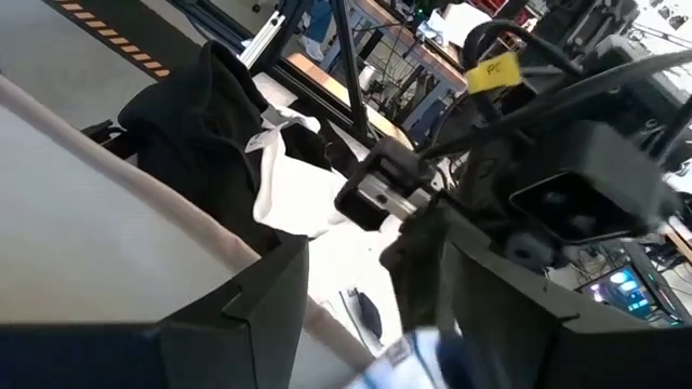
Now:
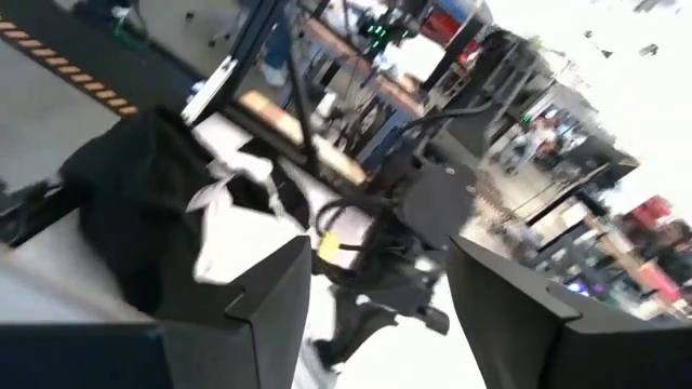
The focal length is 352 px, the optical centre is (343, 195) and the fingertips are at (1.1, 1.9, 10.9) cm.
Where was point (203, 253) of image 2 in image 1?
[261, 195]
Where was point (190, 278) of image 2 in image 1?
[248, 219]
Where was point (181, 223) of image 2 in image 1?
[239, 161]
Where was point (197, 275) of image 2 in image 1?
[255, 216]
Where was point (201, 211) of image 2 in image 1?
[259, 152]
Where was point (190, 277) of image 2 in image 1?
[248, 218]
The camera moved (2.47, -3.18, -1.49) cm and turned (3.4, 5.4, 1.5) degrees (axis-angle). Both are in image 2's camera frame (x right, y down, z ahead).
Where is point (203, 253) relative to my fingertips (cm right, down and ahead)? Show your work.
Same point in image 1: (261, 195)
Lens distortion: small
Without the rotation = (261, 195) rotated by (-3.4, -5.4, -1.5) degrees = (225, 219)
Shift in y = 219 - 253 = -34 px
Pixels from centre = 219 - 195 = 24 px
Depth = (focal length * move down - pixels from centre * move ahead) / shift = (352 * (-3.18) - 24 * (-1.49)) / (-34) = (-1119.36 - (-35.76)) / (-34) = -1083.6 / (-34) = 31.9 cm
Right of the camera = (x - centre x) * depth / focal length = (203 - 343) * 31.9 / 352 = -12.7 cm
Down from the camera = (y - centre y) * depth / focal length = (253 - 195) * 31.9 / 352 = 5.3 cm
Offset = (right, down, depth) - fingertips = (-12.7, 5.3, 31.9) - (1.1, 1.9, 10.9) = (-13.8, 3.4, 21.0) cm
If I closed now, would that point be between the fingertips? no
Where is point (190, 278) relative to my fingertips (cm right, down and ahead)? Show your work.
Same point in image 1: (248, 219)
Lens distortion: small
Without the rotation = (248, 219) rotated by (-3.4, -5.4, -1.5) degrees = (212, 244)
Shift in y = 244 - 278 = -34 px
Pixels from centre = 244 - 195 = 49 px
Depth = (focal length * move down - pixels from centre * move ahead) / shift = (352 * (-3.18) - 49 * (-1.49)) / (-34) = (-1119.36 - (-73.01)) / (-34) = -1046.35 / (-34) = 30.8 cm
Right of the camera = (x - centre x) * depth / focal length = (190 - 343) * 30.8 / 352 = -13.4 cm
Down from the camera = (y - centre y) * depth / focal length = (278 - 195) * 30.8 / 352 = 7.3 cm
Offset = (right, down, depth) - fingertips = (-13.4, 7.3, 30.8) - (1.1, 1.9, 10.9) = (-14.5, 5.4, 19.9) cm
If I closed now, would that point be between the fingertips? no
